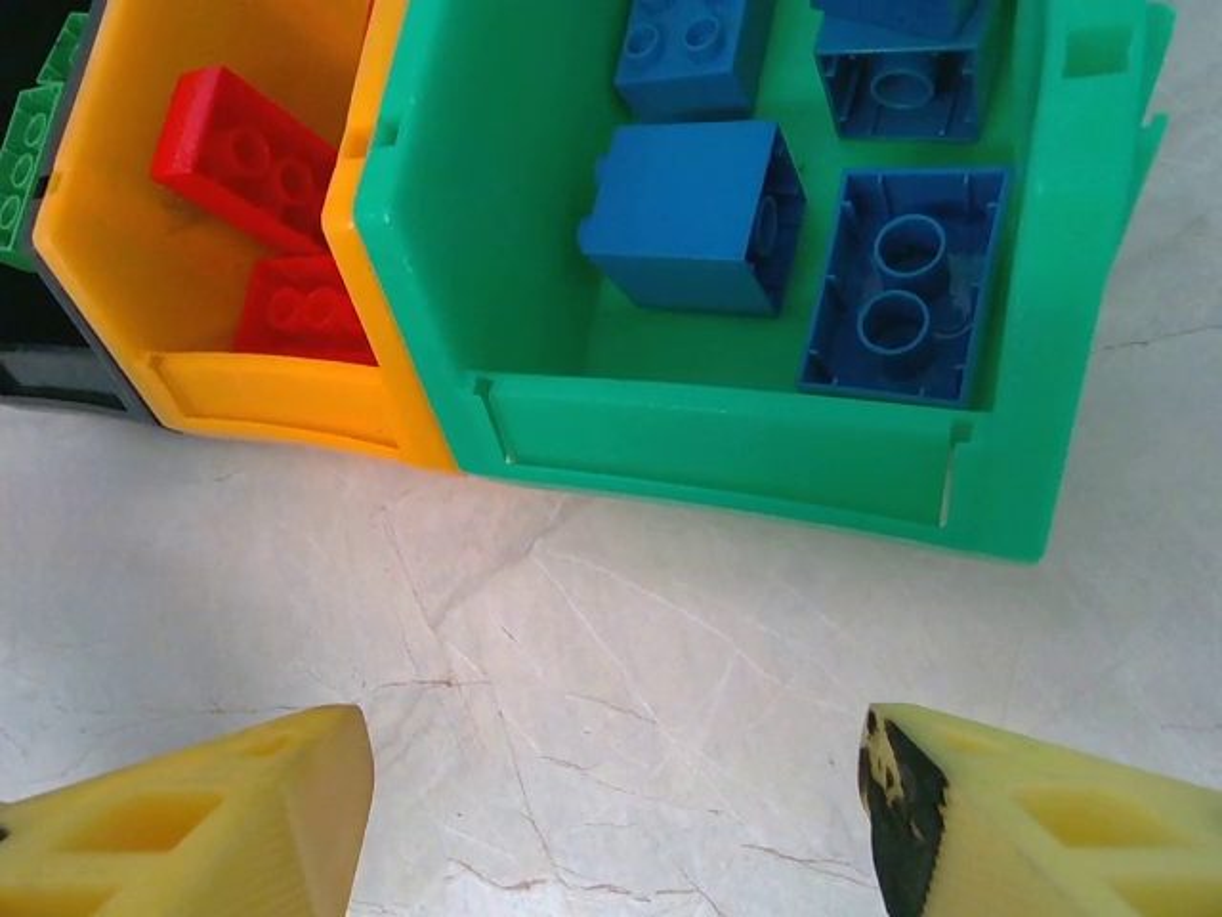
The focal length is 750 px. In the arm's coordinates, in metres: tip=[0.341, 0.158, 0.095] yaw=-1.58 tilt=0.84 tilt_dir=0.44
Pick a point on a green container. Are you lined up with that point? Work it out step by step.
Green container: at (562, 386)
Going straight down, the gripper lands at: (779, 711)
Error right in the picture ≈ -0.027 m
Error up in the picture ≈ 0.064 m
Picture right, in the arm's axes = (cos(yaw), sin(yaw)) = (cos(-1.58), sin(-1.58)) = (-0.009, -1.000)
Picture up, in the arm's axes = (-sin(yaw), cos(yaw)) = (1.000, -0.009)
Move = error right × picture right + error up × picture up = -0.027 × (-0.009, -1.000) + 0.064 × (1.000, -0.009) = (0.064, 0.026) m
Target = tip + move = (0.341, 0.158) + (0.064, 0.026) = (0.405, 0.184) m
Length of the move = √(0.064² + 0.026²) = 0.069 m
Lined up (within 0.02 m)? 0.069 ≥ 0.02, so no
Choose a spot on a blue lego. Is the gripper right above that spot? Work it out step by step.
Blue lego: at (694, 228)
Going straight down, the gripper lands at: (779, 711)
Error right in the picture ≈ -0.001 m
Error up in the picture ≈ 0.098 m
Picture right, in the arm's axes = (cos(yaw), sin(yaw)) = (cos(-1.58), sin(-1.58)) = (-0.009, -1.000)
Picture up, in the arm's axes = (-sin(yaw), cos(yaw)) = (1.000, -0.009)
Move = error right × picture right + error up × picture up = -0.001 × (-0.009, -1.000) + 0.098 × (1.000, -0.009) = (0.098, 0.000) m
Target = tip + move = (0.341, 0.158) + (0.098, 0.000) = (0.439, 0.158) m
Length of the move = √(0.098² + 0.000²) = 0.098 m
Lined up (within 0.02 m)? 0.098 ≥ 0.02, so no
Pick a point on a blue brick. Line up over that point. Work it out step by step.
Blue brick: at (694, 52)
Going straight down, the gripper lands at: (779, 711)
Error right in the picture ≈ -0.001 m
Error up in the picture ≈ 0.150 m
Picture right, in the arm's axes = (cos(yaw), sin(yaw)) = (cos(-1.58), sin(-1.58)) = (-0.009, -1.000)
Picture up, in the arm's axes = (-sin(yaw), cos(yaw)) = (1.000, -0.009)
Move = error right × picture right + error up × picture up = -0.001 × (-0.009, -1.000) + 0.150 × (1.000, -0.009) = (0.150, 0.000) m
Target = tip + move = (0.341, 0.158) + (0.150, 0.000) = (0.491, 0.158) m
Length of the move = √(0.150² + 0.000²) = 0.150 m
Lined up before moving (within 0.02 m)? 0.150 ≥ 0.02, so no
